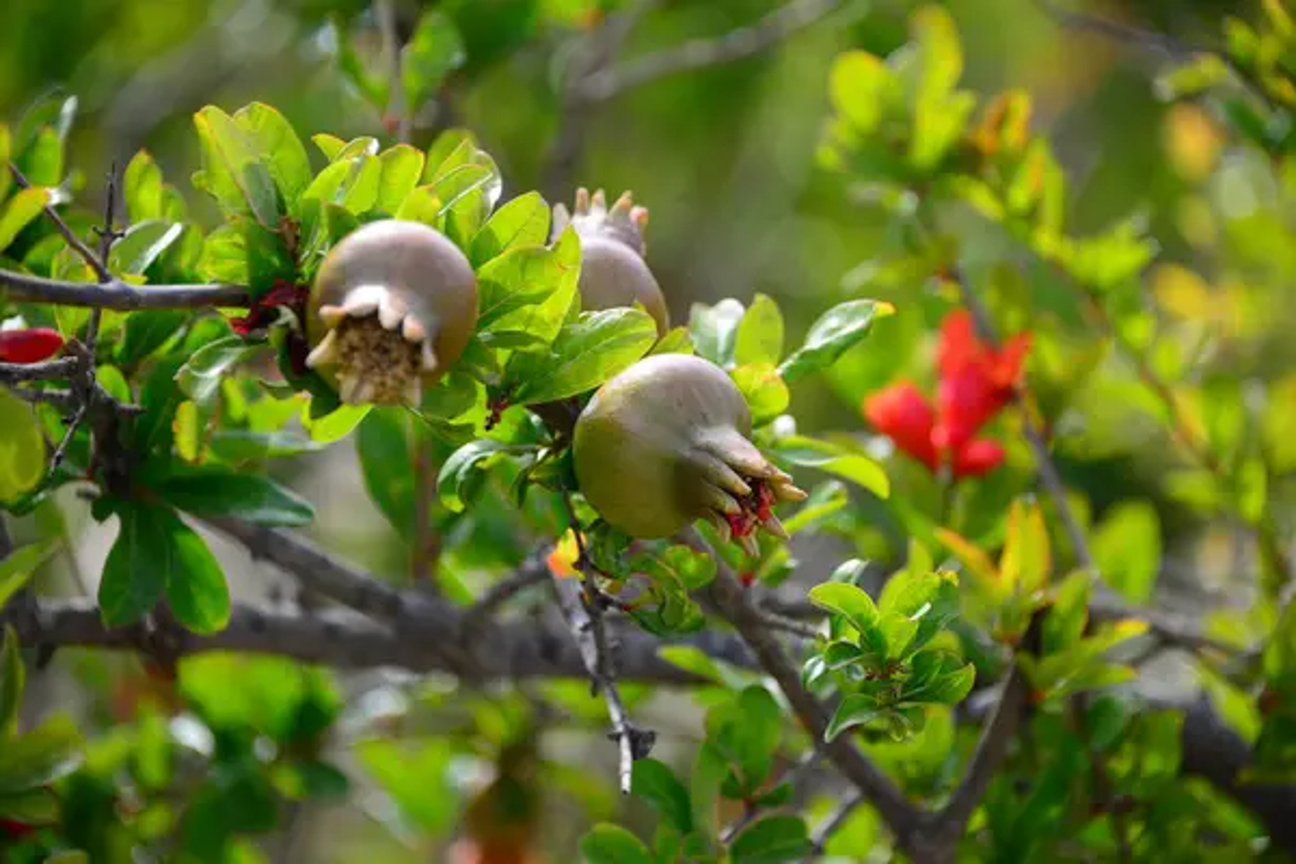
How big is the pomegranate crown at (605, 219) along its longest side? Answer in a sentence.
Judging from the image, the pomegranate crown at (605, 219) is about 2.3 centimeters long.
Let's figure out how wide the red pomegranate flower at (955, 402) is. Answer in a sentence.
For the red pomegranate flower at (955, 402), the width is 3.9 centimeters.
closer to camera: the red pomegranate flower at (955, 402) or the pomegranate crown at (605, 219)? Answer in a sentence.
In the comparison between the red pomegranate flower at (955, 402) and the pomegranate crown at (605, 219), the closer to the camera is the pomegranate crown.
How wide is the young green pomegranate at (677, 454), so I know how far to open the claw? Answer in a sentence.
For the young green pomegranate at (677, 454), the width is 4.0 centimeters.
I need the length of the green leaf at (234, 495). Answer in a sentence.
The true length of the green leaf at (234, 495), not its pixel size, is 4.0 centimeters.
